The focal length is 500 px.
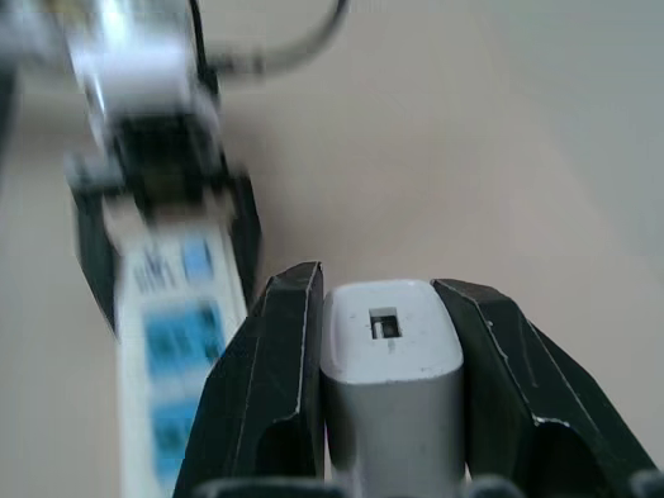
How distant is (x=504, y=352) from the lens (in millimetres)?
67

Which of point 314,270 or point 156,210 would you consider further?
point 156,210

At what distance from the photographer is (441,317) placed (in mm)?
84

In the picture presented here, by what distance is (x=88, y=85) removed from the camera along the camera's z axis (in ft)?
0.654

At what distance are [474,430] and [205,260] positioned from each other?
0.637ft

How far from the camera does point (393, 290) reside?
0.299 ft

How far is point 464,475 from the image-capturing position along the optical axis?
80 mm

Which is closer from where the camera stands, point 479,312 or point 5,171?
point 479,312

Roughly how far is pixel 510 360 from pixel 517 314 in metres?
0.011

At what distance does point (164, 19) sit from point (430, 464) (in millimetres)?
210

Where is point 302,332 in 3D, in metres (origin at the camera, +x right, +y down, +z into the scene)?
(-0.004, 0.012, 0.071)

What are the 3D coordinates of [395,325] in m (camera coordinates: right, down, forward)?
(0.011, 0.013, 0.083)

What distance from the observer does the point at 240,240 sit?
0.259m

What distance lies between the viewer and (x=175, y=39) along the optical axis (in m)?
0.206

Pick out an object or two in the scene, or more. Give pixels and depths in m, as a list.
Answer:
- white charger [392, 369]: 0.074 m

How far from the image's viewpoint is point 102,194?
24.6 cm

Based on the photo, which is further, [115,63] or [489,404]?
[115,63]
